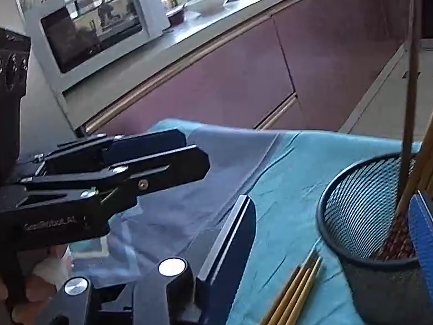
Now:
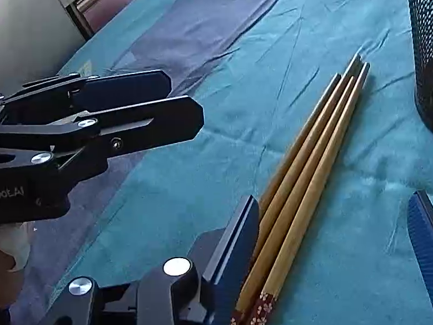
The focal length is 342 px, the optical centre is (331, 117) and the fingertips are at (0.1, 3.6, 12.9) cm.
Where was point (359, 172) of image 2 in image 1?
out of view
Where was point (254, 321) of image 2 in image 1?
out of view
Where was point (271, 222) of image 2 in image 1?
out of view
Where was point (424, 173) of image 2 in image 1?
out of view
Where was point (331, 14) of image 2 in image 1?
[300, 200]
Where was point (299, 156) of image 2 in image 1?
out of view
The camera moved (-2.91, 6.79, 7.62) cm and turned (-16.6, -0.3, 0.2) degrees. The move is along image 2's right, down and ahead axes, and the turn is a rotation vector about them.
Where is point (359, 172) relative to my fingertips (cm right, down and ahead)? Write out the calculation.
In image 1: out of view, so can't triangulate
Depth by eye: about 16.4 cm
Right of the camera = (x - centre x) * depth / focal length = (359 - 331) * 16.4 / 342 = 1.3 cm
Down from the camera = (y - centre y) * depth / focal length = (172 - 117) * 16.4 / 342 = 2.6 cm
Offset = (right, down, depth) - fingertips = (1.3, 2.6, 16.4) - (0.1, 3.6, 12.9) = (1.2, -1.0, 3.5) cm
Is that point where the fingertips would close? no
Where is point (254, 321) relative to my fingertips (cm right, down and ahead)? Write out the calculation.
In image 1: out of view, so can't triangulate
Depth by eye: about 11.9 cm
Right of the camera: about -3.1 cm
Down from the camera: about 8.3 cm
Offset = (right, down, depth) - fingertips = (-3.1, 8.3, 11.9) - (0.1, 3.6, 12.9) = (-3.2, 4.7, -1.0) cm
Is that point where the fingertips would close? no
